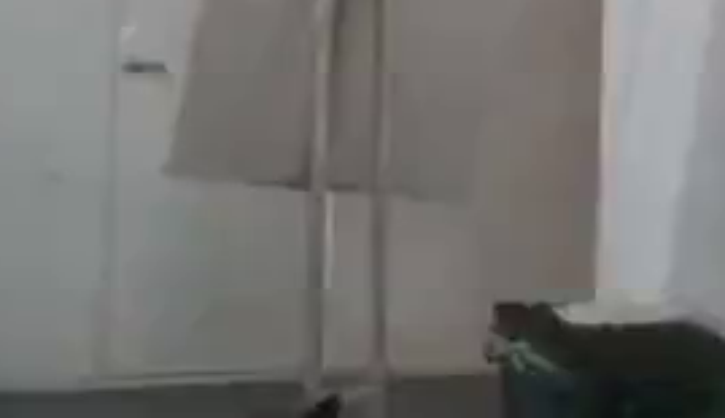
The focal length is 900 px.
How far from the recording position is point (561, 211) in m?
3.837

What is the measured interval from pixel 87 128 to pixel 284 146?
2.356 metres

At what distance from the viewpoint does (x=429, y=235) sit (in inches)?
144.24

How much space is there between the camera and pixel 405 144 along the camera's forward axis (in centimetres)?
162.9

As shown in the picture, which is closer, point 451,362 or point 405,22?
point 405,22

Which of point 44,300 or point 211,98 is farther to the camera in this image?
point 44,300

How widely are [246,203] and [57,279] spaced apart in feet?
2.512

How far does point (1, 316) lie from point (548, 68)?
7.780 feet

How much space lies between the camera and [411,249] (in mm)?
3641

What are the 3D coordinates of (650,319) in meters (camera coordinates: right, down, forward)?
(0.587, 0.224, 1.752)

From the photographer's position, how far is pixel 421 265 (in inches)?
143.81

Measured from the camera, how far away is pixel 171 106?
3.754m

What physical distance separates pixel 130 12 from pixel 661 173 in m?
2.509

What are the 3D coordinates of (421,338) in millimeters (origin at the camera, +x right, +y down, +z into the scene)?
(253, 525, 3655)

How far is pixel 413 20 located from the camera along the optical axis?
1569 mm

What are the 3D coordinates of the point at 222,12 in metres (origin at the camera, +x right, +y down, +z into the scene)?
(-0.207, -0.299, 1.401)

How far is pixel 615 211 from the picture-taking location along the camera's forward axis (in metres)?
2.097

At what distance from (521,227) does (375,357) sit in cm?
231.8

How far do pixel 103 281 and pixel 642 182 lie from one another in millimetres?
2368

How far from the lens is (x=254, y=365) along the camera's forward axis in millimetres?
3818

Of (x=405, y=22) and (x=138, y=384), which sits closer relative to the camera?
(x=405, y=22)
